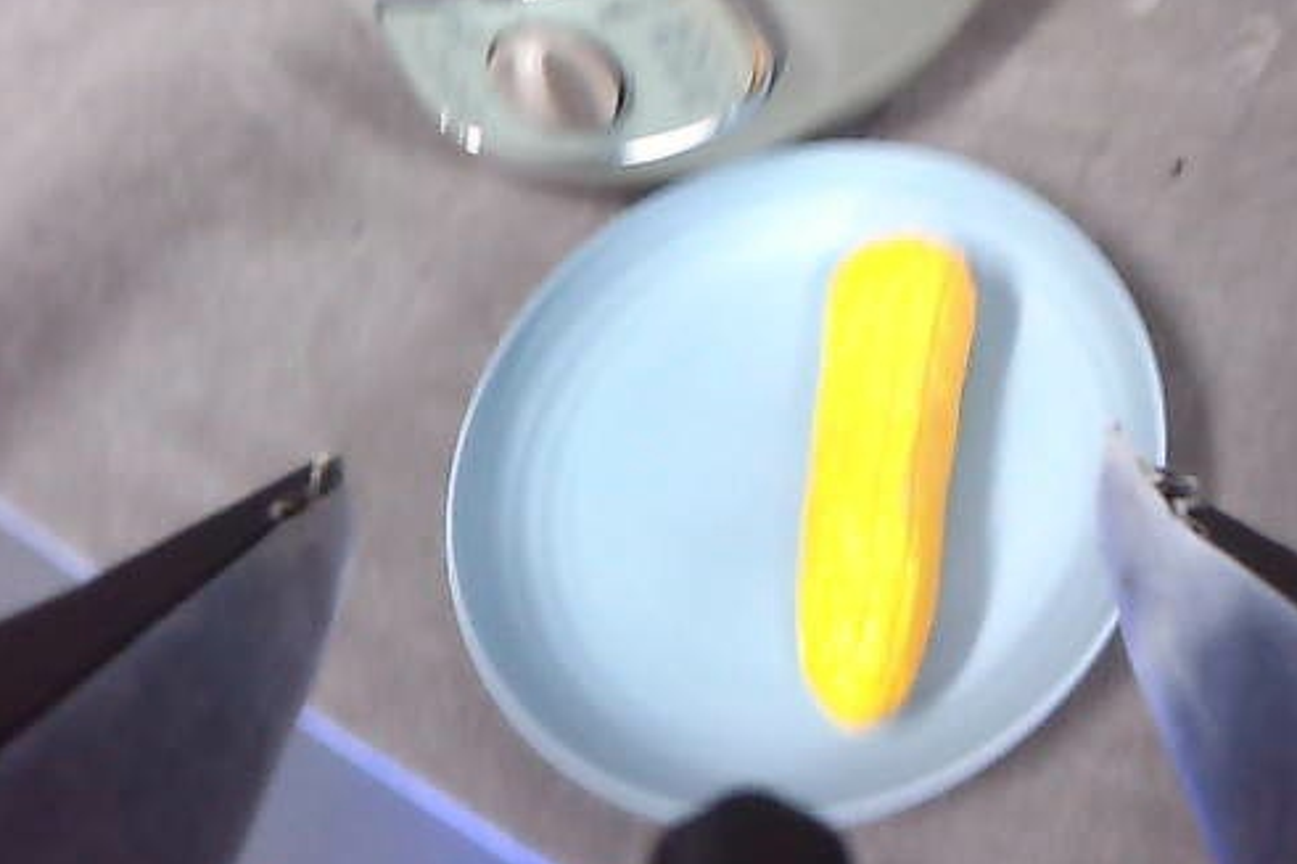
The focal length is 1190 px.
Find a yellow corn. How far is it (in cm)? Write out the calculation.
Pixel: (902, 299)
Edge pixels: (855, 728), (908, 239)
Size in the image = √((908 − 855)² + (728 − 239)²) = 492 px
Real size ≈ 12.7 cm
Depth = focal length × real size ÷ size in the image = 1190 × 12.7 ÷ 492 = 30.7 cm
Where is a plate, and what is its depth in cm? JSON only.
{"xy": [632, 461], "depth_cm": 35.9}
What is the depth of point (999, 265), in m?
0.352
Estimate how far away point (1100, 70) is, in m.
0.391
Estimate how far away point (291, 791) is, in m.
0.343
